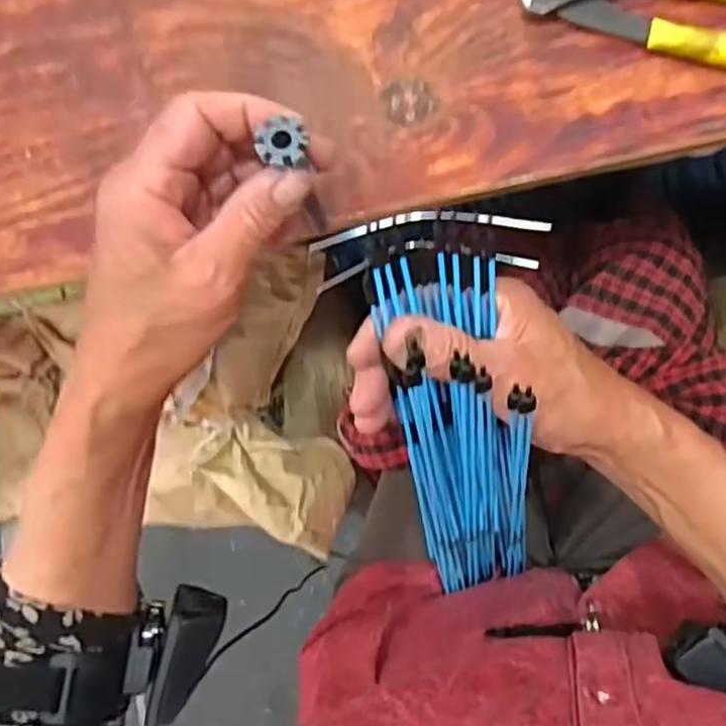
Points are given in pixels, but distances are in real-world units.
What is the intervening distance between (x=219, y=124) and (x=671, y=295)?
1.344 ft

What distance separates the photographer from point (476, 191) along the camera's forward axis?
0.376 m

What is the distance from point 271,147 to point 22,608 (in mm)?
225

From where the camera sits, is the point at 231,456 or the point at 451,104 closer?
the point at 451,104

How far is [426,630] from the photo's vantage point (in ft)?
1.498

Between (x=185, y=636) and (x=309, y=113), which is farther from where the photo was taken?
(x=309, y=113)

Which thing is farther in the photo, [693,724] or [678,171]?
[678,171]

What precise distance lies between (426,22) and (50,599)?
35.2 centimetres

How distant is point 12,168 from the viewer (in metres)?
0.454

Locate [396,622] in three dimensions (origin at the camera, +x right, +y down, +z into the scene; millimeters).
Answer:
(25, 184, 484)

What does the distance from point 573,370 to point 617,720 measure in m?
0.147

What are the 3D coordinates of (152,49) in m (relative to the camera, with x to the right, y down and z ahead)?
(-0.123, -0.187, 0.441)

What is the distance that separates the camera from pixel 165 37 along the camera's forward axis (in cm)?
43.9

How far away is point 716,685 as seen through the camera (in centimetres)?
30.4

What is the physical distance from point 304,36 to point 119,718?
0.380m

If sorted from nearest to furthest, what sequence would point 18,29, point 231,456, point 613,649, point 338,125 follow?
point 613,649 < point 338,125 < point 18,29 < point 231,456

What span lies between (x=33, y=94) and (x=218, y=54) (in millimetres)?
120

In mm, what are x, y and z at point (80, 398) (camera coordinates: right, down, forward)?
(-112, 15, 296)

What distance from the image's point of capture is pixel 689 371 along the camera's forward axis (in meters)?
0.517

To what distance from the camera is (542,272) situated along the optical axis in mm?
613

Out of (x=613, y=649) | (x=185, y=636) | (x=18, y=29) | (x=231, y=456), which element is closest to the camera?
(x=613, y=649)

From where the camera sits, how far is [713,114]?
348mm

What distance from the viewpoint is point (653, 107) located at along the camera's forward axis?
1.173 feet
